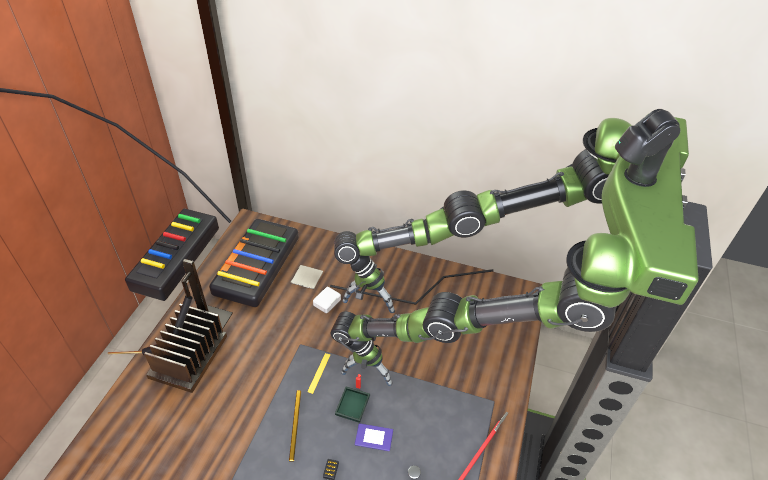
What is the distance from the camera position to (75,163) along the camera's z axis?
95.66 inches

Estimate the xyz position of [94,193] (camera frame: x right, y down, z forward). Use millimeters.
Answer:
(-1273, -204, 2583)

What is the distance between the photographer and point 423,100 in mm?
2394

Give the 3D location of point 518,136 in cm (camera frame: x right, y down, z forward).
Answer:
(54.3, -41.8, 237.2)

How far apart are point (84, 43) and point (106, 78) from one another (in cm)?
18.9

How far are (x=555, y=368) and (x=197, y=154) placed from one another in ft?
6.945

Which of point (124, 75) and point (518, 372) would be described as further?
point (124, 75)

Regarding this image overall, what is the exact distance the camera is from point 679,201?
1244mm

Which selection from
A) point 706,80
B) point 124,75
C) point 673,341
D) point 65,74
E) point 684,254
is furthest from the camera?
point 673,341

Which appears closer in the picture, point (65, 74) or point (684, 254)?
point (684, 254)

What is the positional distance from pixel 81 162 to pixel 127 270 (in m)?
0.684

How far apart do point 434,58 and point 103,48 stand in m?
1.366

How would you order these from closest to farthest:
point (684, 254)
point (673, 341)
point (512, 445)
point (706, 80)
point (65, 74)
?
1. point (684, 254)
2. point (512, 445)
3. point (706, 80)
4. point (65, 74)
5. point (673, 341)

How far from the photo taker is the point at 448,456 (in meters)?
1.810

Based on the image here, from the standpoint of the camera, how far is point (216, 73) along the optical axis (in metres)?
2.544

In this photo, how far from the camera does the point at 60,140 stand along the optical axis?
7.617ft

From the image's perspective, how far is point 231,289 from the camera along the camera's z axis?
2174mm

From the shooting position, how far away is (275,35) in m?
2.399

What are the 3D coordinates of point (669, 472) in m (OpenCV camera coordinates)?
(1.252, 1.020, 2.577)

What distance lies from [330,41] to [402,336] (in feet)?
4.337

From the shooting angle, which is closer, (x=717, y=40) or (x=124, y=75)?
(x=717, y=40)

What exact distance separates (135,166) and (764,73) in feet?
8.531

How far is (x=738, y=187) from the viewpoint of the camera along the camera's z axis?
2.229 metres
